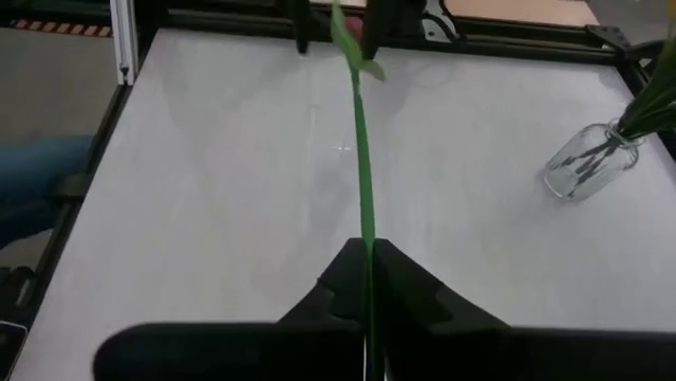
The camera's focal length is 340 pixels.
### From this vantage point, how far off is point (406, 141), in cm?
Depth: 42.5 centimeters.

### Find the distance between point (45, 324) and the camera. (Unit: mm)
It's about 282 millimeters away.

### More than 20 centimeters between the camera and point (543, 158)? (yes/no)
Yes

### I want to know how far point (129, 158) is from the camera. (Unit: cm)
Approximately 37.1 centimeters.

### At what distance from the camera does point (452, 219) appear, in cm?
The camera is 37.5 centimeters from point (452, 219).

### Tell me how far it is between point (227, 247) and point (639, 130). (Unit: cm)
approx 40.6 centimeters

